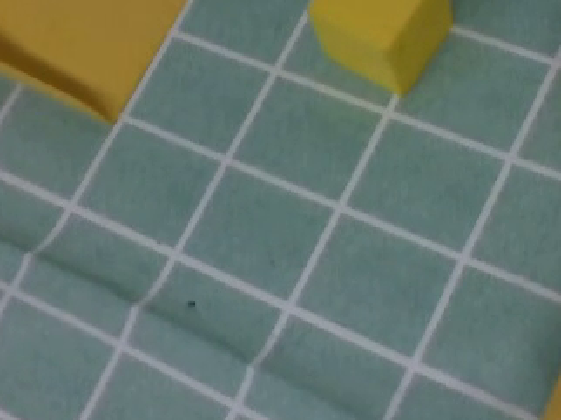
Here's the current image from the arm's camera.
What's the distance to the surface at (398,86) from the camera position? 36.6 centimetres.
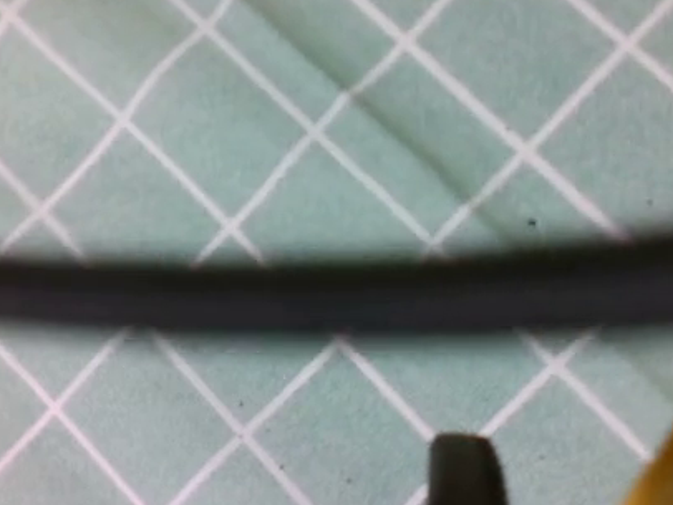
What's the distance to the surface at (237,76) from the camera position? 29.7 centimetres.
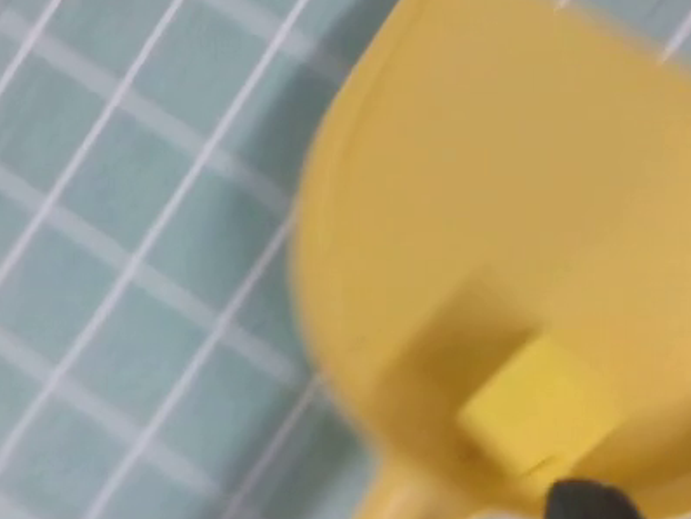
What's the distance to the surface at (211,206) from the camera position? 38.3 centimetres.
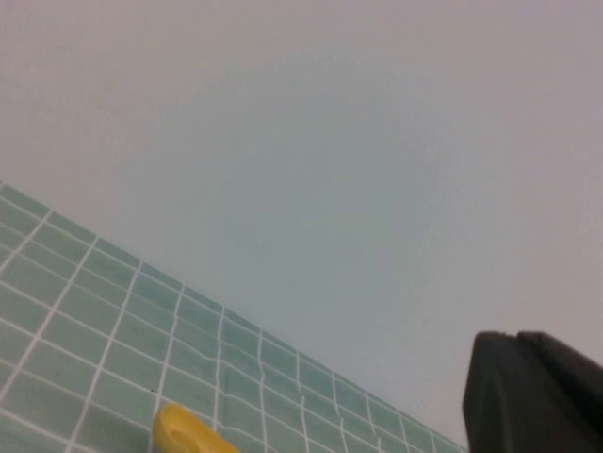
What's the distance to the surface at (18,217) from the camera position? 51.4 centimetres.
